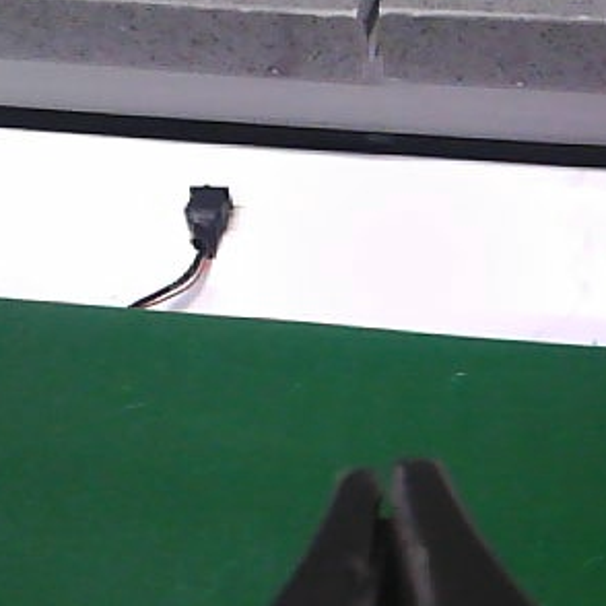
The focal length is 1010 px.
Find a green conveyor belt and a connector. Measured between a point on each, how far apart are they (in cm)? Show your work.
Green conveyor belt: pixel (40, 499), depth ≈ 33.9 cm
Connector: pixel (209, 209), depth ≈ 50.6 cm
Gap across the image ≈ 11.0 cm
Depth gap = 50.6 − 33.9 = 16.7 cm
Distance = √(gap across the image² + depth gap²) = √(11.0² + 16.7²) = 20.0 cm
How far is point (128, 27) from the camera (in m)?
0.50
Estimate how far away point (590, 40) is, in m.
0.46
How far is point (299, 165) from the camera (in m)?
0.55
